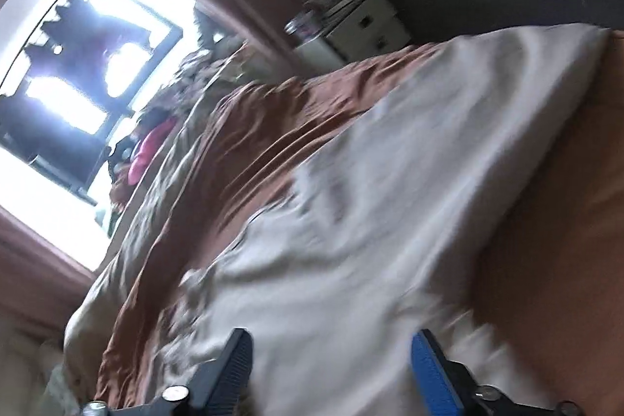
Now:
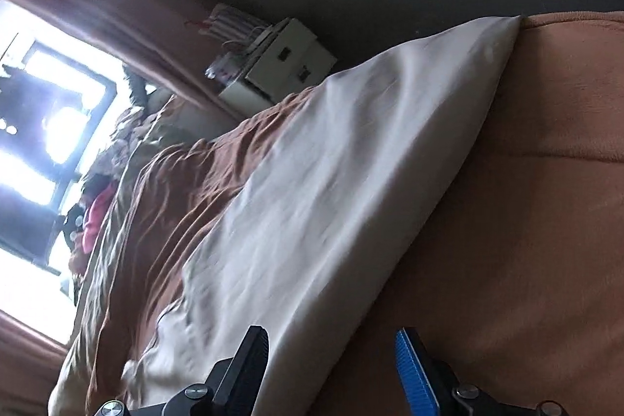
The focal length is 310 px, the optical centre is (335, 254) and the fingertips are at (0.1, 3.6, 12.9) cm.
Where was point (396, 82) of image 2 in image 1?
[521, 50]
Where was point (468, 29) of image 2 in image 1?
[574, 28]
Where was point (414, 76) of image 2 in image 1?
[540, 48]
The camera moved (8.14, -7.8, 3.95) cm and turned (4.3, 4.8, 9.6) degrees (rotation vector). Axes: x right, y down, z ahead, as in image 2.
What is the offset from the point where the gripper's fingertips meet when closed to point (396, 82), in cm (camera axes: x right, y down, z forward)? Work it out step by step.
Same point in image 1: (521, 50)
Lens distortion: too large to triangulate
Depth by eye ≈ 17.4 cm
Right of the camera ≈ 3.9 cm
Down from the camera ≈ -11.1 cm
Offset = (right, down, depth) - fingertips = (3.9, -11.1, 17.4) - (0.1, 3.6, 12.9) = (3.8, -14.7, 4.5) cm
If I closed now, would that point be between the fingertips? no
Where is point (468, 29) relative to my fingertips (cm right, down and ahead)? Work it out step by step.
Same point in image 1: (574, 28)
Lens distortion: too large to triangulate
Depth by eye ≈ 14.3 cm
Right of the camera ≈ 8.4 cm
Down from the camera ≈ -14.2 cm
Offset = (right, down, depth) - fingertips = (8.4, -14.2, 14.3) - (0.1, 3.6, 12.9) = (8.3, -17.8, 1.4) cm
If I closed now, would that point be between the fingertips? no
